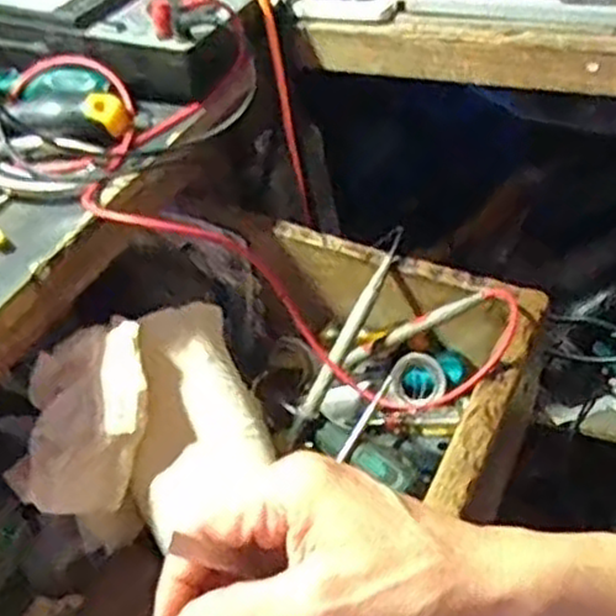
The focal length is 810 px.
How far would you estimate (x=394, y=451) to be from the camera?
48.9 centimetres

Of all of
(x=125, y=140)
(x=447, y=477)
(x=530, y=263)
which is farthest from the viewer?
(x=530, y=263)

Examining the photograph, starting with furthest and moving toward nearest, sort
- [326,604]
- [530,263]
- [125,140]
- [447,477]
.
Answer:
1. [530,263]
2. [125,140]
3. [447,477]
4. [326,604]

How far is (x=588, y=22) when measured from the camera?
47.7 centimetres

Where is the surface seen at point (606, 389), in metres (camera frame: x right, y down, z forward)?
(0.288, 0.079, 0.773)

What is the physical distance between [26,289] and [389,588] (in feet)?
0.765

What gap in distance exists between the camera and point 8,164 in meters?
0.469

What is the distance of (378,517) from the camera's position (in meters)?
0.315

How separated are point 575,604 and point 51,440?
11.05 inches

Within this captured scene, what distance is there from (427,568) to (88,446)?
0.212m

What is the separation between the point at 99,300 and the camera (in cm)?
53.6

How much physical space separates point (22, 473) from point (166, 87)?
23.6 centimetres

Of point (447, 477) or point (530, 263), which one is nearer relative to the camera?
point (447, 477)

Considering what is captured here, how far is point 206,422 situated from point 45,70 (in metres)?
0.235

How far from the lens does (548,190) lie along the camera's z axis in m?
0.811

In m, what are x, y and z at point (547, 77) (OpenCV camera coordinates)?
(0.149, -0.144, 0.494)

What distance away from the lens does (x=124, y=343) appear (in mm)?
442

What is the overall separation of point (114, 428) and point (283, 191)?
0.842 feet

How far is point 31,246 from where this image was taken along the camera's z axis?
431mm

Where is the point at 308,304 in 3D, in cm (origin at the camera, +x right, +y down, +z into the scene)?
(0.0, -0.3, 57.9)

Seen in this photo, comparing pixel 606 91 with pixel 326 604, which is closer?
pixel 326 604

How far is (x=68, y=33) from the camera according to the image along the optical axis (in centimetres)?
49.7

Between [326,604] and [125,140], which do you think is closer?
[326,604]
